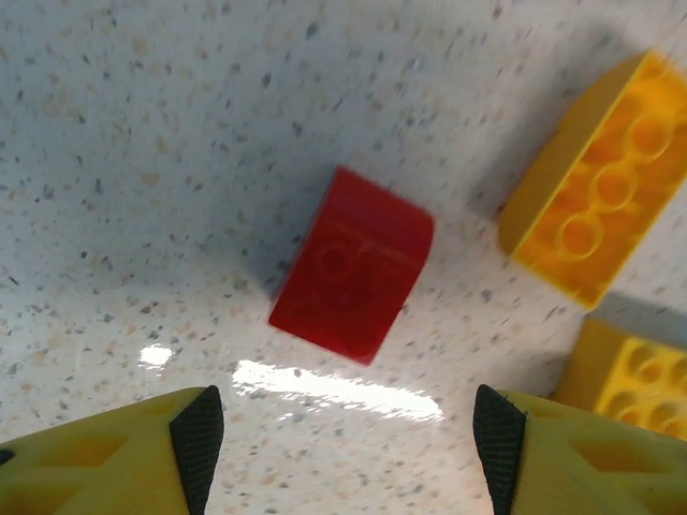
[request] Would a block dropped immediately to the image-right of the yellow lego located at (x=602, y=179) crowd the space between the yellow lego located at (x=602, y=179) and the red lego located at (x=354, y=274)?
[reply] no
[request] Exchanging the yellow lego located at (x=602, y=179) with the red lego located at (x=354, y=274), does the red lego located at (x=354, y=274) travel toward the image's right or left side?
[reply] right
